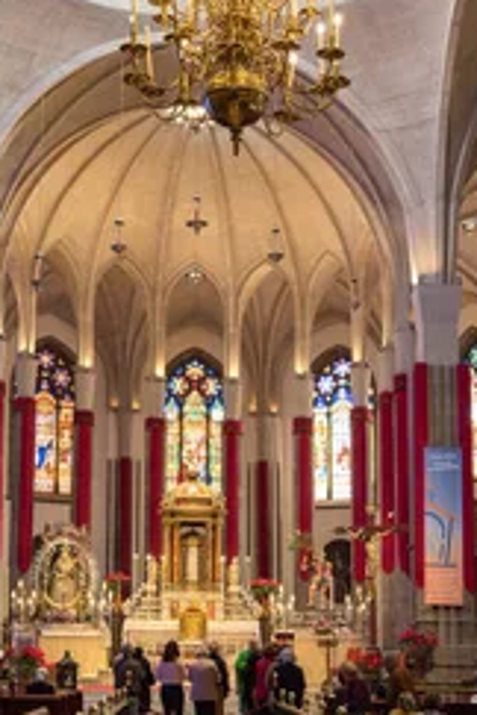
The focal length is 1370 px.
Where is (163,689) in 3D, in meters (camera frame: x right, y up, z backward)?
(-0.85, -3.78, -15.46)

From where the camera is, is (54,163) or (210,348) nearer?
(54,163)

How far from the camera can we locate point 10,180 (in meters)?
23.9

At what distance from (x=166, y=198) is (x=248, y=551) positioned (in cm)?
878

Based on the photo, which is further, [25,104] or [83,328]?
[83,328]

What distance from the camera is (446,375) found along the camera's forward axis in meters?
21.2

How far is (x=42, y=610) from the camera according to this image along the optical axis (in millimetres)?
27897

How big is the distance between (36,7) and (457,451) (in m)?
9.74

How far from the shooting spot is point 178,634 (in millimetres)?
27684

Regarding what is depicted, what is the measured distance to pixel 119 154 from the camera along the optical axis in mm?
29785

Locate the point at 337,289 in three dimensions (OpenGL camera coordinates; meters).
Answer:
(2.44, 1.66, -34.00)

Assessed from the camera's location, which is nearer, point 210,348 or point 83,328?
point 83,328

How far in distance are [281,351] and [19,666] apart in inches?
724

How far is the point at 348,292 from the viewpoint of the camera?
107 feet

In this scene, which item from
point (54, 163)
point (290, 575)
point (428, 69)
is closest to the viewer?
point (428, 69)

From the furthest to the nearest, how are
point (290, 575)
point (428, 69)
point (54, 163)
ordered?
point (290, 575)
point (54, 163)
point (428, 69)

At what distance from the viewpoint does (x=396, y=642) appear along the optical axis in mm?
22015

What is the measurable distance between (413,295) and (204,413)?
14.8m

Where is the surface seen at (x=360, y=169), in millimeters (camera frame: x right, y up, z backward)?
(2131, 3266, -24012)

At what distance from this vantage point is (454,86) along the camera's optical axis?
2114 cm

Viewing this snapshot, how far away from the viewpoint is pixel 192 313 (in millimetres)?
36481

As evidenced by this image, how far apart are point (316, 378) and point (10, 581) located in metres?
9.94

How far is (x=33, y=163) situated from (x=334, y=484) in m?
13.5
